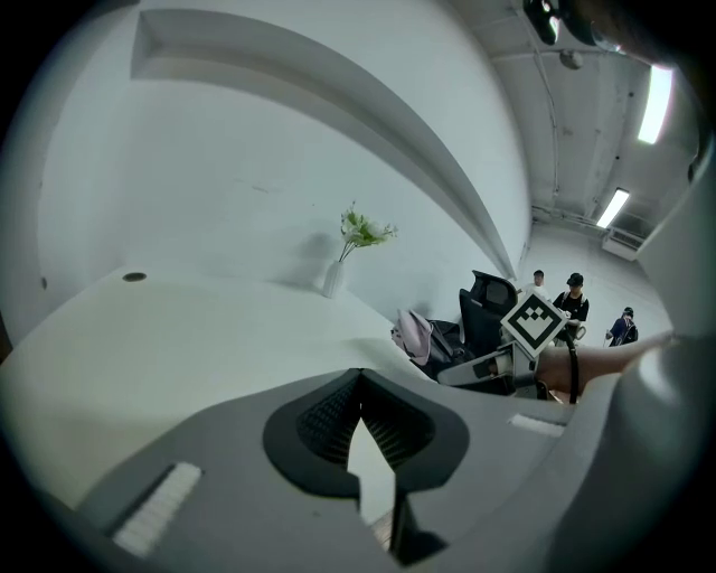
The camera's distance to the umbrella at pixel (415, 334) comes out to 10.5 inches.
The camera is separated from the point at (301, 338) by 12.0 inches.
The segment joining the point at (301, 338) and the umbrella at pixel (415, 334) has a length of 8.2 inches.
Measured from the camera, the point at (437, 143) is 21.0 inches away.
